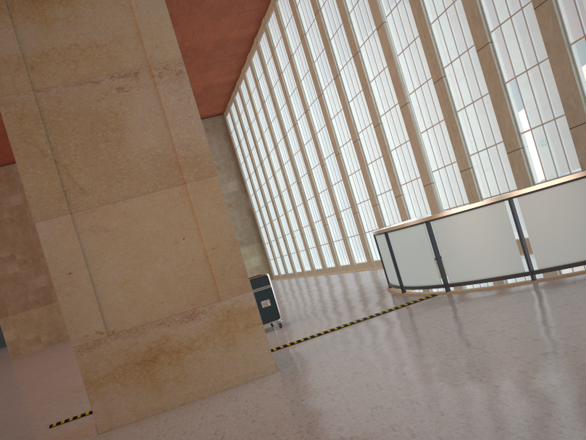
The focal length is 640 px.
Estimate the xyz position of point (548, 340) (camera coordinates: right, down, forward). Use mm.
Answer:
(3059, 1437, 7501)

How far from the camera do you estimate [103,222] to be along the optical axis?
10622 millimetres

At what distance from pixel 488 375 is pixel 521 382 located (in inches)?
24.8

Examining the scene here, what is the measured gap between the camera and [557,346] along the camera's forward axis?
7.10 m

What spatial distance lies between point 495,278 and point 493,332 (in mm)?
4208

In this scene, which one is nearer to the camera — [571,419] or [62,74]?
[571,419]

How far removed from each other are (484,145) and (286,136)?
25.1 metres

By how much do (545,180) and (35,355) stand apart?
132 ft

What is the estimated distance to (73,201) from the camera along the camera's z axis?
10556 mm

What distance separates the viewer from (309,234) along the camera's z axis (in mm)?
47940

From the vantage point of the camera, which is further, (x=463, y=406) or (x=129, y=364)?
(x=129, y=364)

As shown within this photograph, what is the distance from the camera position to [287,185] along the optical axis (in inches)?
1957

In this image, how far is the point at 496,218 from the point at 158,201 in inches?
255

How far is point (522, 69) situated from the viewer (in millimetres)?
19450

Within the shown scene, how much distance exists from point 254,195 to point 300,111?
861 inches

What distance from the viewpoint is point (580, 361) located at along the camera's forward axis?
631 cm

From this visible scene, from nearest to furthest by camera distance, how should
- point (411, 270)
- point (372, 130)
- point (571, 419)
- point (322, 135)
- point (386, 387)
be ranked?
point (571, 419) < point (386, 387) < point (411, 270) < point (372, 130) < point (322, 135)

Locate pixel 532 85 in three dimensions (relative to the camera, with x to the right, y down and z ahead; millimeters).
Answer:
(7189, -4036, 19178)

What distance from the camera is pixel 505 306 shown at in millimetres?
10522

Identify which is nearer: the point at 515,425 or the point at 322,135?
the point at 515,425

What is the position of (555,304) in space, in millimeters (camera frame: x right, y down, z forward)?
(3932, 1265, 9398)

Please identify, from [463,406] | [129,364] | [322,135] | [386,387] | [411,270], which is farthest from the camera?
[322,135]

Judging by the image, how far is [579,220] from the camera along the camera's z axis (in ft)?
37.4
